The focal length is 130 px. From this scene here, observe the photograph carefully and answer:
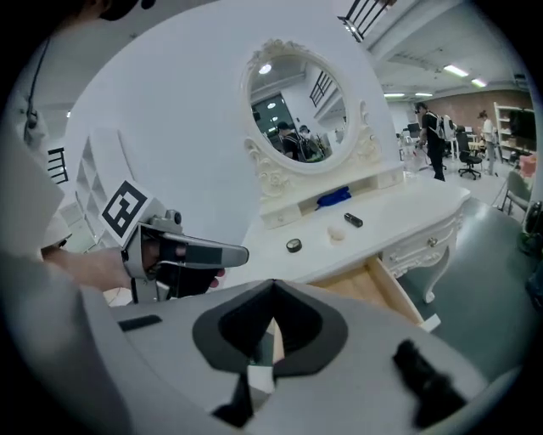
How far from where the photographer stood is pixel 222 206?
0.701m

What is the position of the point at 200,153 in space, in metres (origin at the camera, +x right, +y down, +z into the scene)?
(-0.395, -0.340, 0.584)

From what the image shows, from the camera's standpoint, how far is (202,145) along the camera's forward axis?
56.8 cm

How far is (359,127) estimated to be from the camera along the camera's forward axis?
18.81 inches

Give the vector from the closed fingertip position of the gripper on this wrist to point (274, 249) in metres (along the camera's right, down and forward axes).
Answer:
(0.005, 0.060, 0.337)

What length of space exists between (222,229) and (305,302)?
2.556 feet

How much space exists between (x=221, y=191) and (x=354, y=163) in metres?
0.708

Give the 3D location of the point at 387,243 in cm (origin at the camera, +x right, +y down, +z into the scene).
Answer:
(28.9, 6.8, 26.5)

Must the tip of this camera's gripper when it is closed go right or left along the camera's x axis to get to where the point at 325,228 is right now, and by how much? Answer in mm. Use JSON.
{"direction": "right", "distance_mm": 181}

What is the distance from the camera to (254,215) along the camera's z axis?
0.714 metres

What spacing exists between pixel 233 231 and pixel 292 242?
476mm

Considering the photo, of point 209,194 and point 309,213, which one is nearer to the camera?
point 309,213

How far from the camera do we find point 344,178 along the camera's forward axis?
52.1cm

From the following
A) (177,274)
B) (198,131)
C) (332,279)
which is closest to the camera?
(177,274)

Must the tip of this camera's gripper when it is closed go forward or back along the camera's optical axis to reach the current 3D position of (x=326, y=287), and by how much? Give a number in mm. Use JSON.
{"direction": "forward", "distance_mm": 264}

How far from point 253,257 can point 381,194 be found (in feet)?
1.911

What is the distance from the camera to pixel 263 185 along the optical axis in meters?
0.619

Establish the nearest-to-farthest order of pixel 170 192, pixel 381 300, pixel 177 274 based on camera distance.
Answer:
1. pixel 177 274
2. pixel 381 300
3. pixel 170 192

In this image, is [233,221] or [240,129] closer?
[240,129]

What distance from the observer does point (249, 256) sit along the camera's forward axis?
466 mm

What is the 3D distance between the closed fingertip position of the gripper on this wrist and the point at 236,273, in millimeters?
349

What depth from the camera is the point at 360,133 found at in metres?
0.489

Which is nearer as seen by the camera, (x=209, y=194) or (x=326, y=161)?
(x=326, y=161)

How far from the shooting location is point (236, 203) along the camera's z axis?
0.691 meters

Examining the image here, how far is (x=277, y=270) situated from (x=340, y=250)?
184mm

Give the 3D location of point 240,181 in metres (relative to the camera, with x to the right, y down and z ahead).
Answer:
(-0.179, -0.186, 0.641)

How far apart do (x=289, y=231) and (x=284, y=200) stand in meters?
0.160
